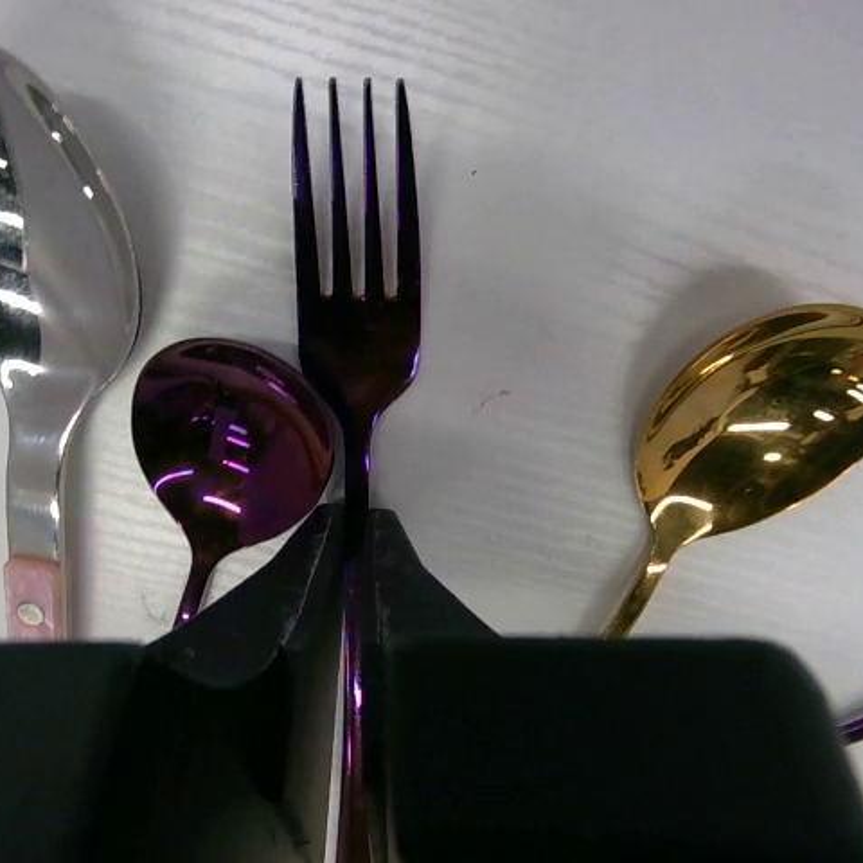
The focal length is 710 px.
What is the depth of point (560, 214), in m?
0.126
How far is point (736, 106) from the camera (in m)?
0.118
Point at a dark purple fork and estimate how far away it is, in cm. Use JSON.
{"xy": [356, 340], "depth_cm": 13.1}
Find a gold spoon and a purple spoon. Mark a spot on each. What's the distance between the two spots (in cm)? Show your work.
Gold spoon: at (788, 400), depth ≈ 11.3 cm
Purple spoon: at (229, 423), depth ≈ 12.4 cm
Offset across the image ≈ 9.3 cm
Depth offset = 12.4 - 11.3 = 1.1 cm
Distance = √(offset across the image² + depth offset²) = √(9.3² + 1.1²) = 9.4 cm
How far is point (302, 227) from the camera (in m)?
0.126
